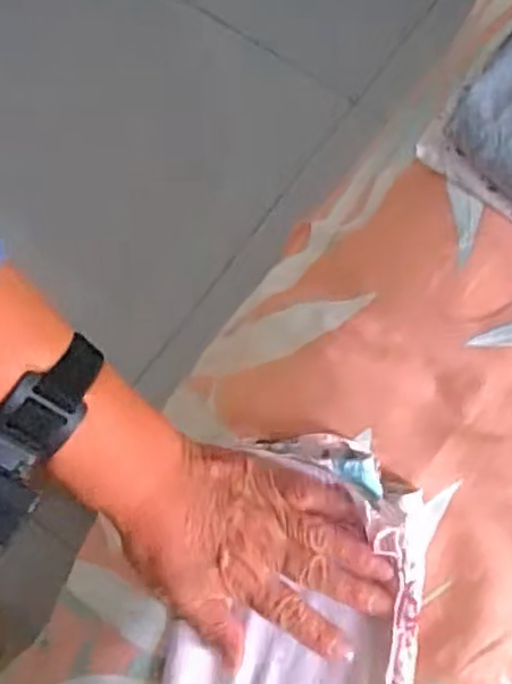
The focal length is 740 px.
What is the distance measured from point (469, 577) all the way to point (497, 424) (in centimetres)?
9.5

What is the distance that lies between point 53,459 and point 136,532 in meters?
0.07

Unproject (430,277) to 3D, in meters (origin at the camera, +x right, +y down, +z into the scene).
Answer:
(0.116, -0.043, 0.471)

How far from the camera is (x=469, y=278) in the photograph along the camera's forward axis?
46.6 centimetres

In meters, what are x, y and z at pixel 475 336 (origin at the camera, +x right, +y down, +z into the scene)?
(0.141, -0.004, 0.458)

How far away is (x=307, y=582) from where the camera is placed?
43.9 cm

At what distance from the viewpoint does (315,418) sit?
0.49m

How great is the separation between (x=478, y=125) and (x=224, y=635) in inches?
13.49

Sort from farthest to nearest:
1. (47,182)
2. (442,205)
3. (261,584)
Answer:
(47,182) → (442,205) → (261,584)

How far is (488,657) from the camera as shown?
1.407ft

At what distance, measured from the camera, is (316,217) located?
56.0 cm

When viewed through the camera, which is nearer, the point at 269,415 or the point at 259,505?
the point at 259,505

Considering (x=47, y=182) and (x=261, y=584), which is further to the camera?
(x=47, y=182)

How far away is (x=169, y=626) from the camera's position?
45.6 centimetres

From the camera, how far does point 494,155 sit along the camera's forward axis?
0.45 meters

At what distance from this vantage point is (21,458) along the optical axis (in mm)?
393

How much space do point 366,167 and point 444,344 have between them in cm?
15.9

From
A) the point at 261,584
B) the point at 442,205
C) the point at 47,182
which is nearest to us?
the point at 261,584

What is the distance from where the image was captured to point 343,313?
0.49 metres

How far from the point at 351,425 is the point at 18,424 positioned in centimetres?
20.4

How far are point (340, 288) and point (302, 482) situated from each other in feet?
0.45

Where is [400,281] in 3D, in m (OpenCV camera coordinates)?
(0.097, -0.041, 0.479)

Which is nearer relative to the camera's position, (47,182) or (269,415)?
(269,415)
